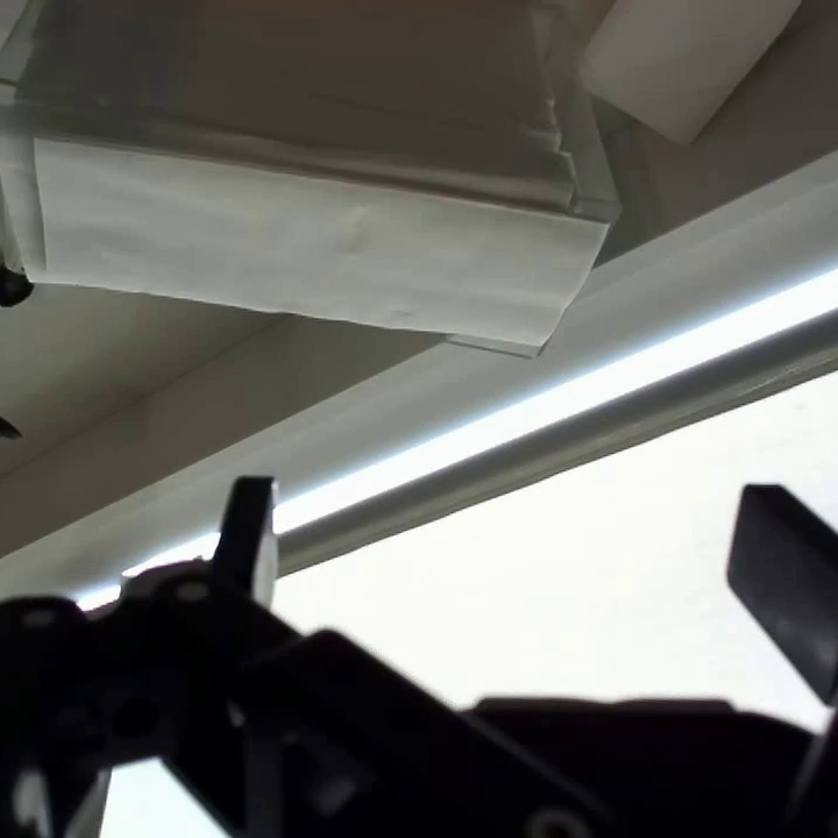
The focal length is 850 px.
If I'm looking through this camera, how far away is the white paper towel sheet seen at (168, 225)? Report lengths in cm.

~36.0 cm

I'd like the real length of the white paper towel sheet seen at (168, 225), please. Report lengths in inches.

~9.3 in

